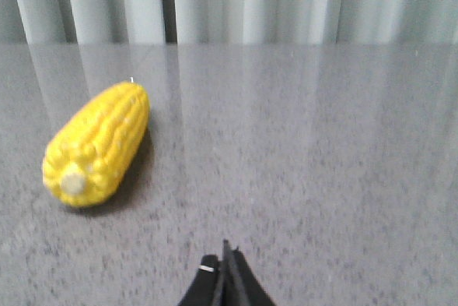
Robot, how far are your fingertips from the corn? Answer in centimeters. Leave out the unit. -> 14.5
